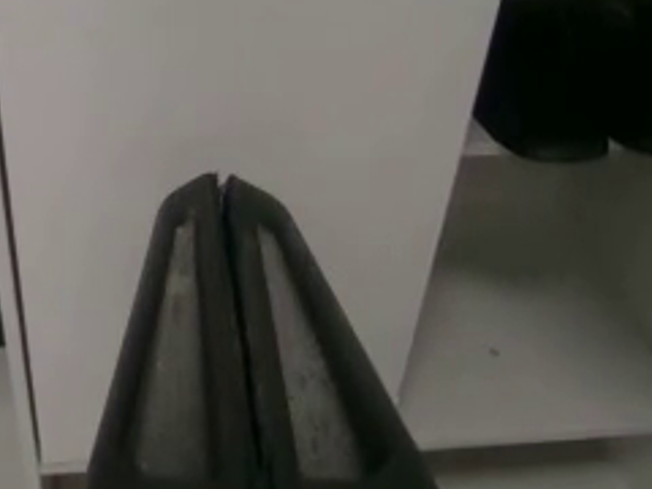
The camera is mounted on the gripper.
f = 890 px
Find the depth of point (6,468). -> Around 72.1 cm.
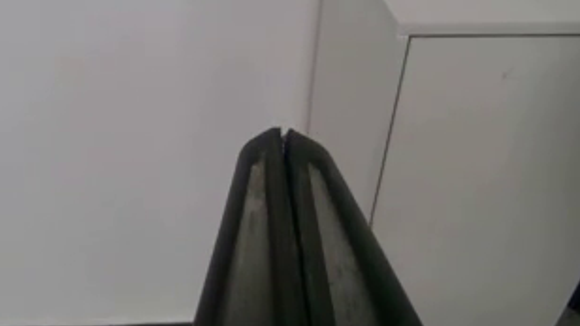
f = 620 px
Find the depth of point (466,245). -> Around 57.6 cm.
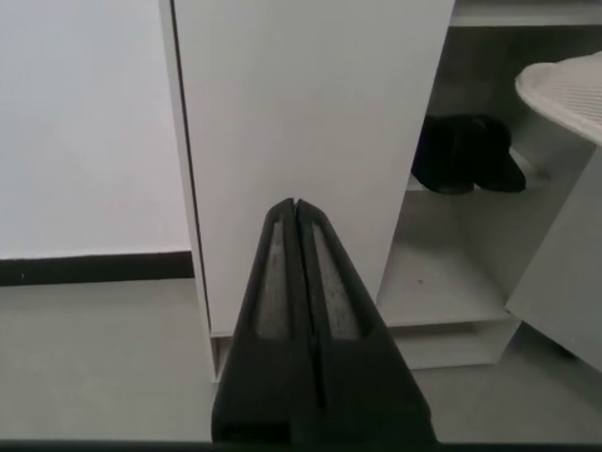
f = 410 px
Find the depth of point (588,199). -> Around 52.1 cm.
